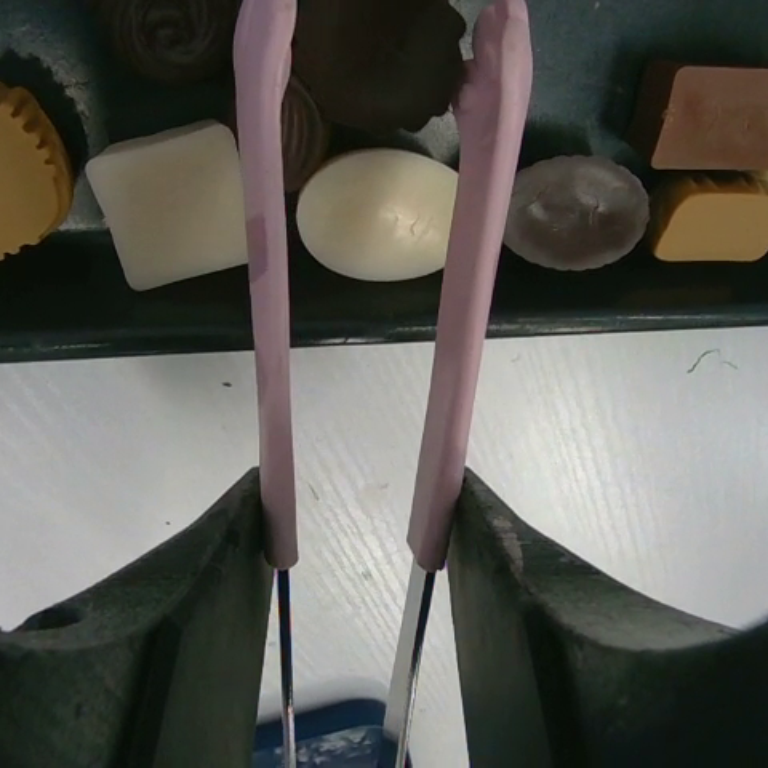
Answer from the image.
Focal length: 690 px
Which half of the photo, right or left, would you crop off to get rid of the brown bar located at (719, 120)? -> right
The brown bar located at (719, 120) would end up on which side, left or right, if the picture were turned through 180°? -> left
